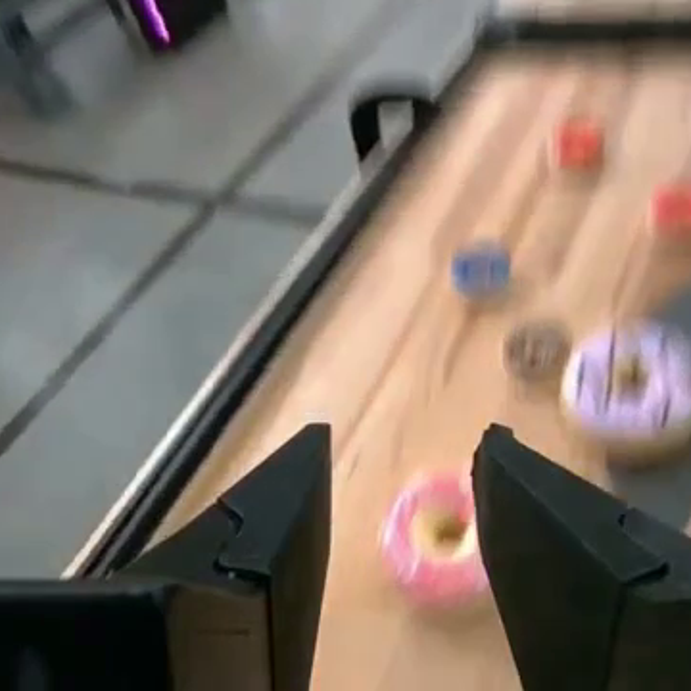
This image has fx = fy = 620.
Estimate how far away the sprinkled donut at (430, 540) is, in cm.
34.9
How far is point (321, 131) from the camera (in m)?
2.48
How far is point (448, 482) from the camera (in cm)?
36.9
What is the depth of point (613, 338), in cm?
39.8
